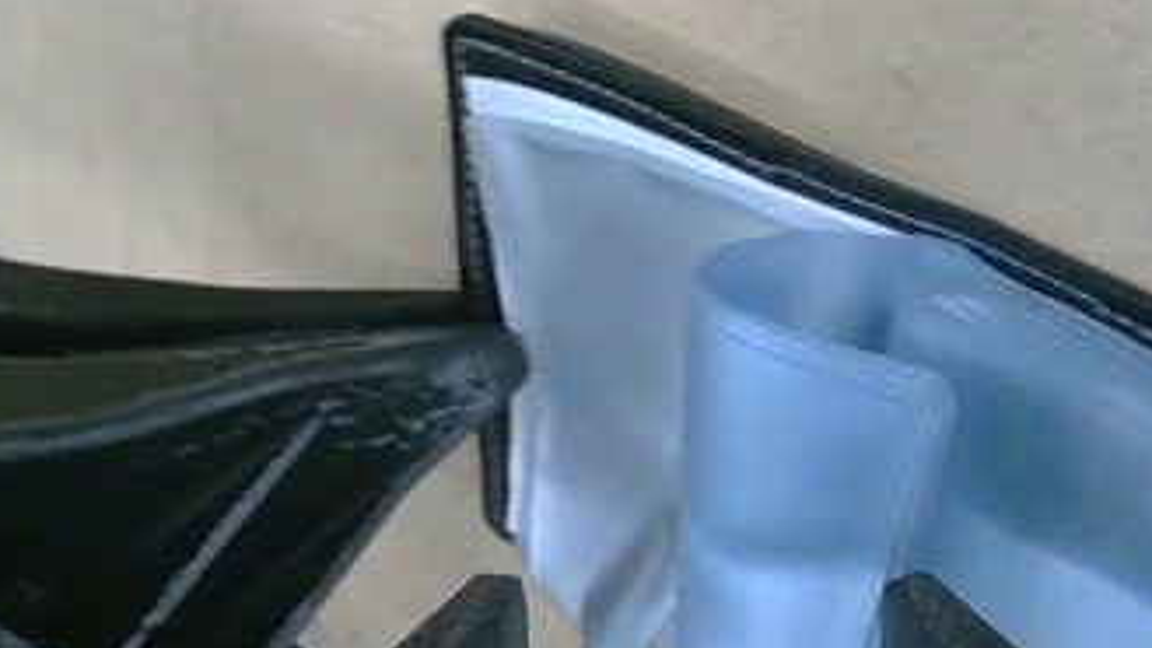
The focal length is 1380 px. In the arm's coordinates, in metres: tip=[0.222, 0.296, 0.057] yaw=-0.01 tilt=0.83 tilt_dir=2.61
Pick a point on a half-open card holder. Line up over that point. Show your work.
Half-open card holder: pixel (817, 383)
Where the gripper would land: (777, 552)
Error right in the picture ≈ 0.004 m
Error up in the picture ≈ 0.022 m
Picture right, in the arm's axes = (cos(yaw), sin(yaw)) = (cos(-0.01), sin(-0.01)) = (1.000, -0.010)
Picture up, in the arm's axes = (-sin(yaw), cos(yaw)) = (0.010, 1.000)
Move = error right × picture right + error up × picture up = 0.004 × (1.000, -0.010) + 0.022 × (0.010, 1.000) = (0.004, 0.022) m
Target = tip + move = (0.222, 0.296) + (0.004, 0.022) = (0.226, 0.318) m
Distance to move = √(0.004² + 0.022²) = 0.022 m
Lined up to begin with (within 0.02 m)? 0.022 ≥ 0.02, so no
